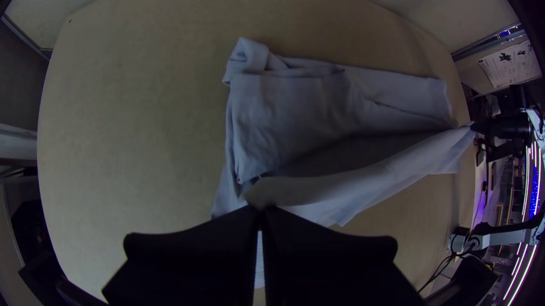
From this vantage point, how far off is the spot at (203, 83) in mm? Reply in plain English.
=> The z-distance from the camera to the spot at (203, 83) is 219 mm.
Out of the spot at (413, 83) and the spot at (223, 187), which one is the farther away? Reply in plain English.
=> Between the spot at (413, 83) and the spot at (223, 187), the one lying at greater depth is the spot at (413, 83).
farther from camera: the spot at (416, 101) than the spot at (141, 190)?
=> yes
What depth would a depth sensor at the camera report for the spot at (407, 274) in mm? Reply in plain English.
=> The depth of the spot at (407, 274) is 277 mm.
What depth does the camera see the spot at (155, 130) at in mm? Reply in plain English.
=> The camera is separated from the spot at (155, 130) by 204 mm.
